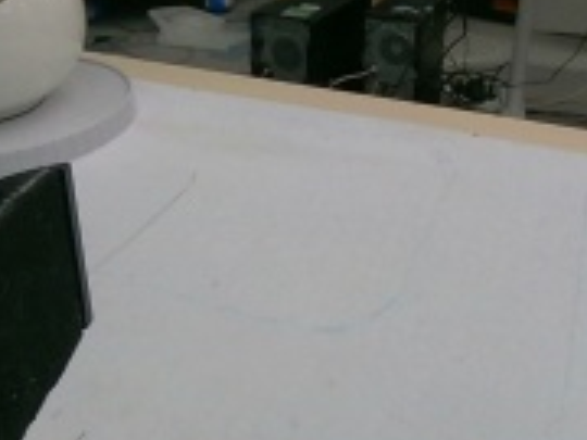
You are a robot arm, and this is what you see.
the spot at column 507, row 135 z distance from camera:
46.7 centimetres.
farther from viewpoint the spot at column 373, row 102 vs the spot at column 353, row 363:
The spot at column 373, row 102.
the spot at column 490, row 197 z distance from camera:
36.5 centimetres.
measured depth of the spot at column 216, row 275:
31.6 centimetres.
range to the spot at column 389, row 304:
29.5 centimetres.
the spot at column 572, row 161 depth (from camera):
39.8 centimetres.
